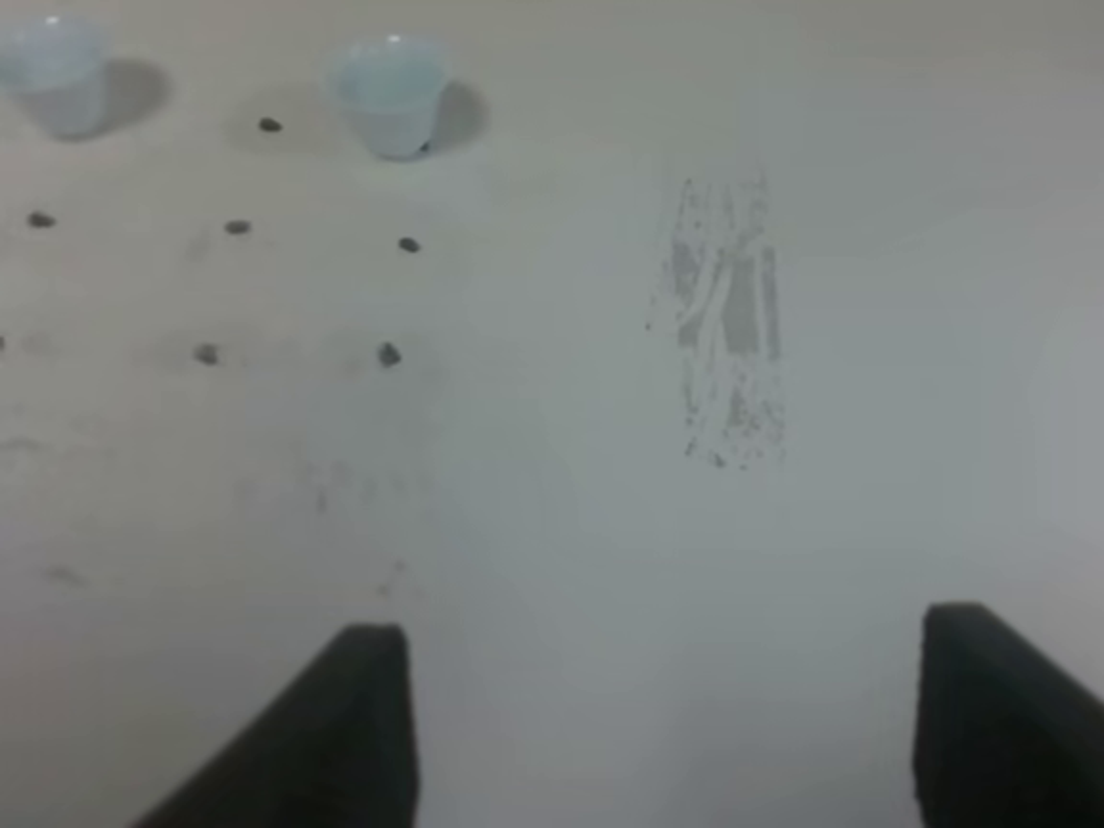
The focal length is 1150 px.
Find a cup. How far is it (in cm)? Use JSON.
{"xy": [386, 81], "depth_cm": 54.7}
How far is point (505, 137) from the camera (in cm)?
56.7
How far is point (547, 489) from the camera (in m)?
0.435
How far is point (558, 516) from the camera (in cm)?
42.8
